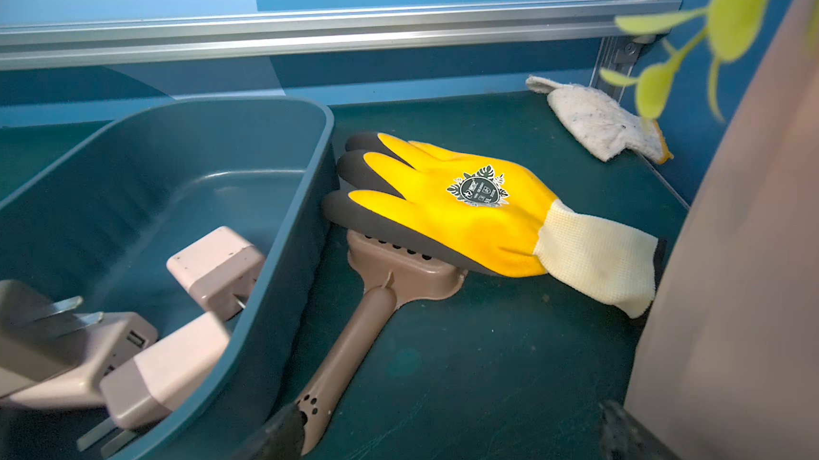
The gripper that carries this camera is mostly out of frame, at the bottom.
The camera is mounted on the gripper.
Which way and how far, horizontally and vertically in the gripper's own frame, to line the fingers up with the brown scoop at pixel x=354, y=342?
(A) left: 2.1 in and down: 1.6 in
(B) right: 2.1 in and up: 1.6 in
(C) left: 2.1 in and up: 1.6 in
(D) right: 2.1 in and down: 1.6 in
A
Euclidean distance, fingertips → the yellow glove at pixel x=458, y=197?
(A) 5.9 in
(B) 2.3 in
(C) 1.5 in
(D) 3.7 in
A
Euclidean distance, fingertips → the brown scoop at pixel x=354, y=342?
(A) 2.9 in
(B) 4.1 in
B
